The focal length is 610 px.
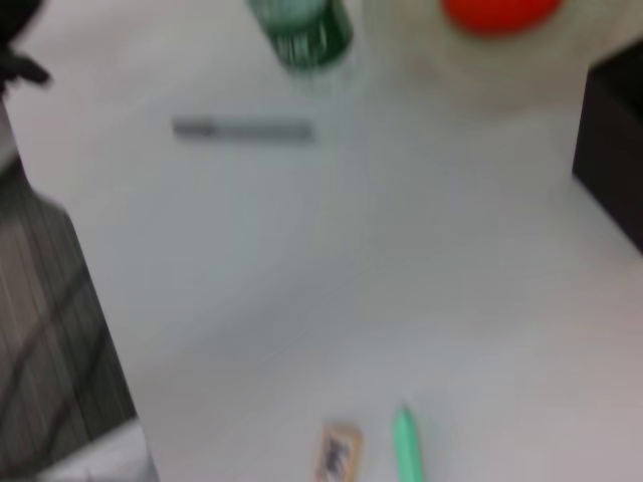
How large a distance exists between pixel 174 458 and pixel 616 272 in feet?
0.946

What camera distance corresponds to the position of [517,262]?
0.371 meters

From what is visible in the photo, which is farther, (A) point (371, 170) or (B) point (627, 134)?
(A) point (371, 170)

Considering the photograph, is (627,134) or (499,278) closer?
(627,134)

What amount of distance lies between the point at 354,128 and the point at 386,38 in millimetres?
81

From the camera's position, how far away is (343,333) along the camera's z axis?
15.11 inches

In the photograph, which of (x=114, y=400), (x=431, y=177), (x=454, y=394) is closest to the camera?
(x=454, y=394)

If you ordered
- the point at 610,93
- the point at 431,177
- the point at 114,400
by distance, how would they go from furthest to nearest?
the point at 114,400 > the point at 431,177 > the point at 610,93

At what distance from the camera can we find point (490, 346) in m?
0.355

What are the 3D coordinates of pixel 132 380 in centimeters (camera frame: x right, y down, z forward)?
(-13.3, 9.4, 41.6)

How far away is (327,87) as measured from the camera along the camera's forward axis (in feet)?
1.532

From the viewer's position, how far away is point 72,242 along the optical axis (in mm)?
1332

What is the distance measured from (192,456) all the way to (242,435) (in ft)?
0.114

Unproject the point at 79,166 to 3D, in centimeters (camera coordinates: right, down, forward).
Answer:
(-20.5, -6.3, 50.7)

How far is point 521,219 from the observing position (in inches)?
14.98

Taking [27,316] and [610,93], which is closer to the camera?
[610,93]

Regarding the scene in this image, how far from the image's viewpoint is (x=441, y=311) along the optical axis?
372 millimetres

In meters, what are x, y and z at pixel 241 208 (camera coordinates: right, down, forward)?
(-0.063, -0.025, 0.444)

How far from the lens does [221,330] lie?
0.409m

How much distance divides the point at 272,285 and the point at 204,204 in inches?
3.58

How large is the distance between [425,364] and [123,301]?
0.733ft

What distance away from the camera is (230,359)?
399 millimetres

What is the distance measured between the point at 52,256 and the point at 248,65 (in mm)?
1003
